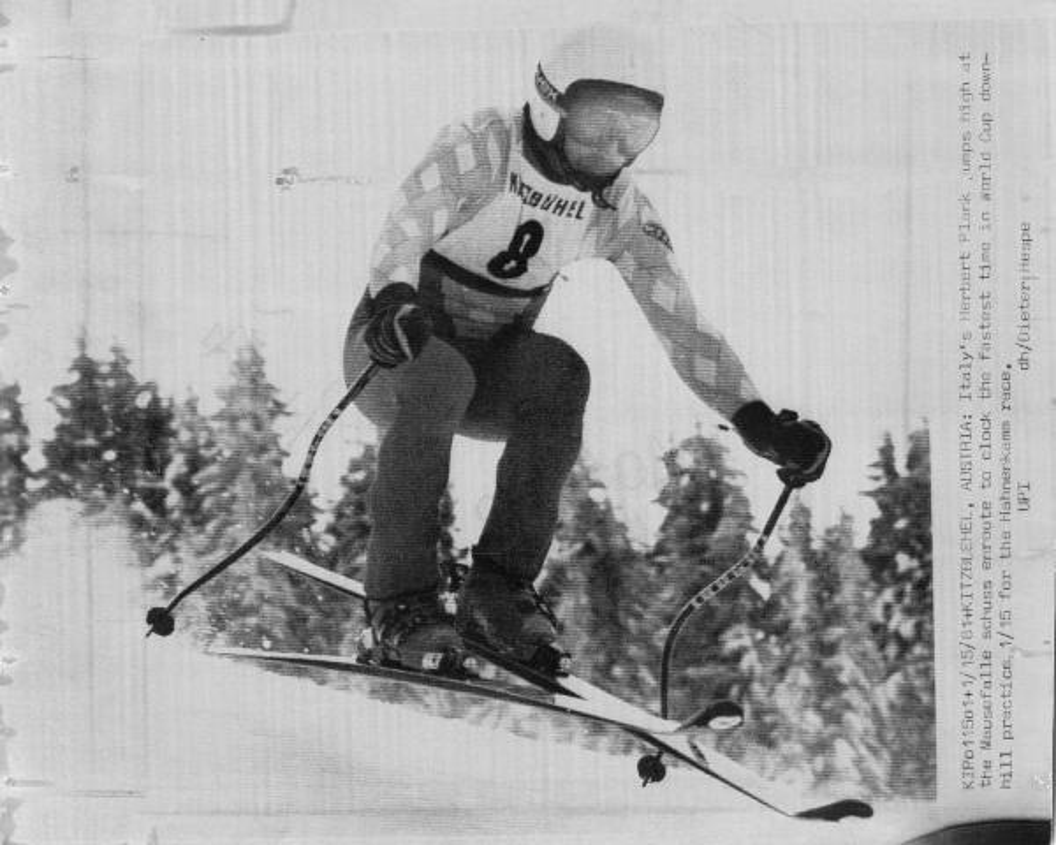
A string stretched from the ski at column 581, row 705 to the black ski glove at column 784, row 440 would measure 73 cm.
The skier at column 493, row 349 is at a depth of 395 cm.
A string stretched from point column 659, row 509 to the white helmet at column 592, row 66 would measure 97 cm.
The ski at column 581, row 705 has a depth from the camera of 402 cm.
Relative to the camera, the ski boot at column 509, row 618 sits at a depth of 398 cm.
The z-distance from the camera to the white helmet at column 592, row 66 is 396 cm.
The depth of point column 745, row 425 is 401 cm.
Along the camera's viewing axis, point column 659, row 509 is 400 cm out.
